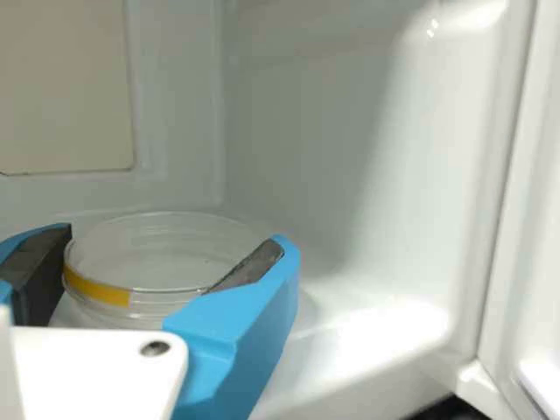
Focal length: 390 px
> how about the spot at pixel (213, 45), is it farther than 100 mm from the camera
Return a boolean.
True
